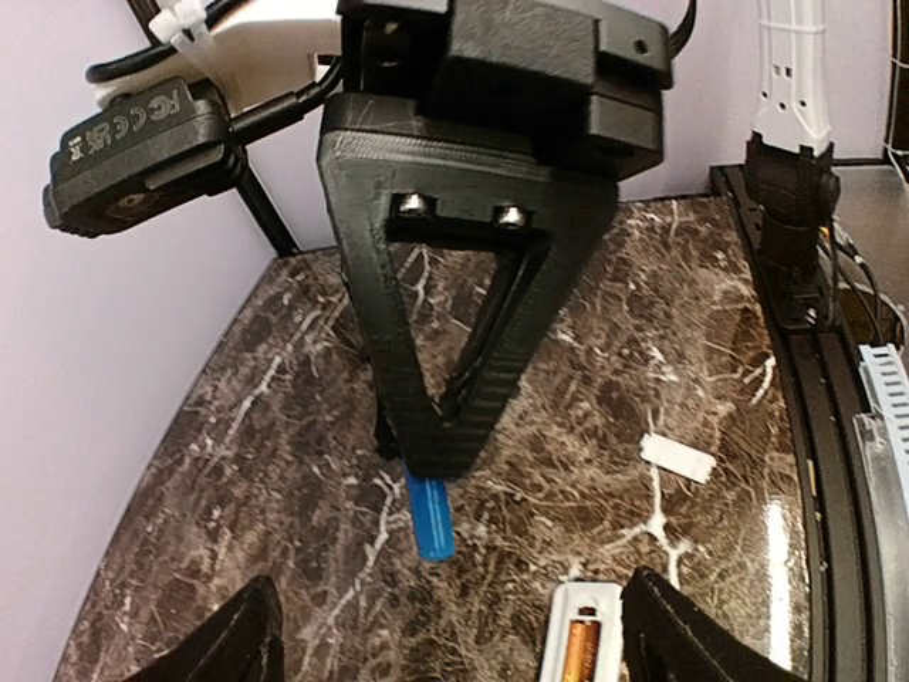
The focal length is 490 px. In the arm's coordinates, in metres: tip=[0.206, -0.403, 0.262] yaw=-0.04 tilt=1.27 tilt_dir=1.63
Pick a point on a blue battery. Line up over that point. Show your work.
Blue battery: at (431, 510)
Going straight down, the gripper lands: below the image
Gap right in the image ≈ -0.008 m
Gap up in the image ≈ 0.026 m
Image right, in the arm's axes = (cos(yaw), sin(yaw)) = (cos(-0.04), sin(-0.04)) = (0.999, -0.040)
Image up, in the arm's axes = (-sin(yaw), cos(yaw)) = (0.040, 0.999)
Move = gap right × image right + gap up × image up = -0.008 × (0.999, -0.040) + 0.026 × (0.040, 0.999) = (-0.007, 0.026) m
Target = tip + move = (0.206, -0.403) + (-0.007, 0.026) = (0.199, -0.377) m
Distance to move = √((-0.007)² + 0.026²) = 0.027 m
Lined up before moving (within 0.02 m)? 0.027 ≥ 0.02, so no
